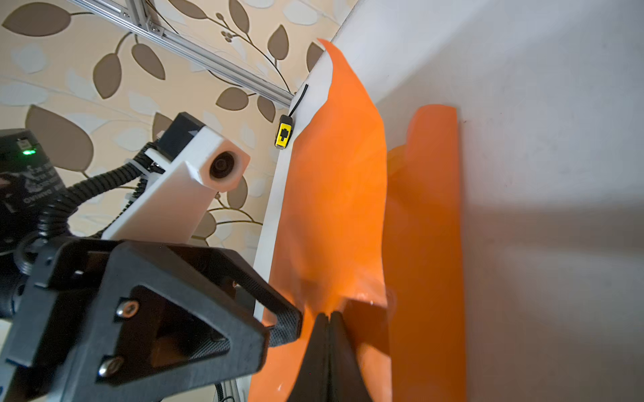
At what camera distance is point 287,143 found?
0.63 metres

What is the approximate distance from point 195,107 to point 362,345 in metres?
0.77

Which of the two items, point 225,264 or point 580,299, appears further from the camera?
point 225,264

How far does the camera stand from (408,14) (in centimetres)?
24.8

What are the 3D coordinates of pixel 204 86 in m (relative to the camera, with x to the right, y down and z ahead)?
(-0.377, -0.316, 0.689)

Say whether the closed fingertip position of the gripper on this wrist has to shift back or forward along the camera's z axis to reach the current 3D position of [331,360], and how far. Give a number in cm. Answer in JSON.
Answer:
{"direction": "back", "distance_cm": 2.6}

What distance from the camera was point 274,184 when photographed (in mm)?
671

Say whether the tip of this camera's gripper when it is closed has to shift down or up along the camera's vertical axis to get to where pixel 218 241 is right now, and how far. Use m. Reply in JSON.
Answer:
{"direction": "down", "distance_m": 0.069}

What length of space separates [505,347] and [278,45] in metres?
0.70

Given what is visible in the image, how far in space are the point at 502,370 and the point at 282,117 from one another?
1.987 ft

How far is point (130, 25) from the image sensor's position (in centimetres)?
60.0

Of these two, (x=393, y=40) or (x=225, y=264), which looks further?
(x=393, y=40)

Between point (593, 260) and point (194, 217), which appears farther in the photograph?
point (194, 217)

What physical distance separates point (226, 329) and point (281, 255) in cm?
8.7

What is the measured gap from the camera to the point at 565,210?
0.322 ft

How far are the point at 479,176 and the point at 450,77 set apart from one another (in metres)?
0.08

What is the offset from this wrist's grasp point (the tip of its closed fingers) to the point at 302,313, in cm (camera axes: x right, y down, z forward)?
(-1.6, 1.6, 4.2)

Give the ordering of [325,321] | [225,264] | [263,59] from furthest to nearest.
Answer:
[263,59] > [225,264] > [325,321]

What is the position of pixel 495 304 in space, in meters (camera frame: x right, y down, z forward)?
(0.085, 0.051, 0.114)

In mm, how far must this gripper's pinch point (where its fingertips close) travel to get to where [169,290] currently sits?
71

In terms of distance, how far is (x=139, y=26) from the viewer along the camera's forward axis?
607mm

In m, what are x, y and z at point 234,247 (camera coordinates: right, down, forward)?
(-0.279, 0.142, 0.677)

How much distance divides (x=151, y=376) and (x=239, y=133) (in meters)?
0.71

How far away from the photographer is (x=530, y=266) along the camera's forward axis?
4.12 inches

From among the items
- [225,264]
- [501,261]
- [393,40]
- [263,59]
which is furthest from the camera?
[263,59]

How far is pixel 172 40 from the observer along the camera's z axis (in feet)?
2.10

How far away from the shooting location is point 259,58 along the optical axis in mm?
656
